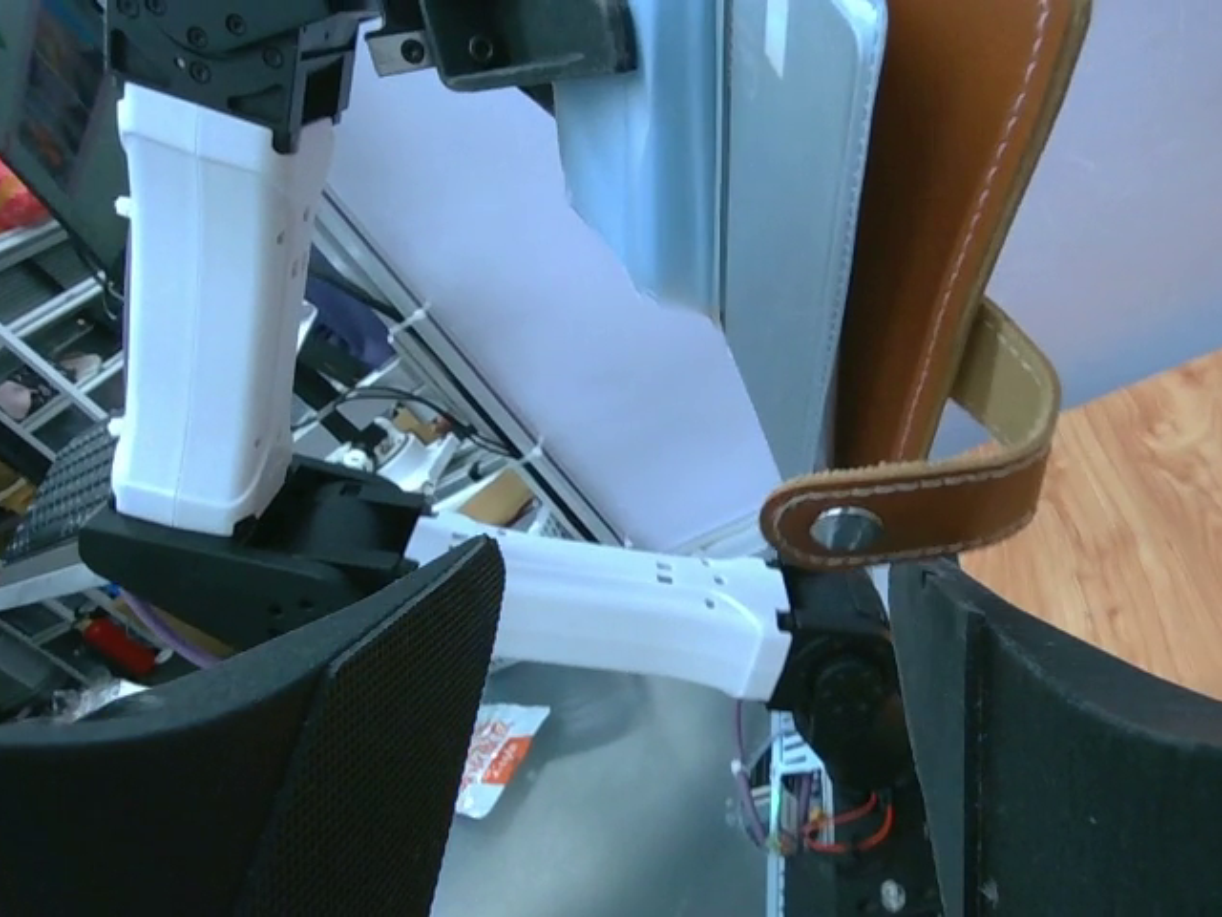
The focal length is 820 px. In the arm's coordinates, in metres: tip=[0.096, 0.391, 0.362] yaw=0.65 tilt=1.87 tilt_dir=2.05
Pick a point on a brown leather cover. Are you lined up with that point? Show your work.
Brown leather cover: at (980, 52)
Where the gripper would land, going straight down: below the picture
Offset right in the picture ≈ 0.072 m
Offset up in the picture ≈ -0.011 m (measured in the arm's xy plane; from this camera angle, the point appears above the landing spot)
Picture right, in the arm's axes = (cos(yaw), sin(yaw)) = (cos(0.65), sin(0.65)) = (0.796, 0.605)
Picture up, in the arm's axes = (-sin(yaw), cos(yaw)) = (-0.605, 0.796)
Move = offset right × picture right + offset up × picture up = 0.072 × (0.796, 0.605) + (-0.011) × (-0.605, 0.796) = (0.064, 0.035) m
New position = tip + move = (0.096, 0.391) + (0.064, 0.035) = (0.160, 0.426) m
Length of the move = √(0.064² + 0.035²) = 0.073 m
Lined up (within 0.02 m)? 0.073 ≥ 0.02, so no
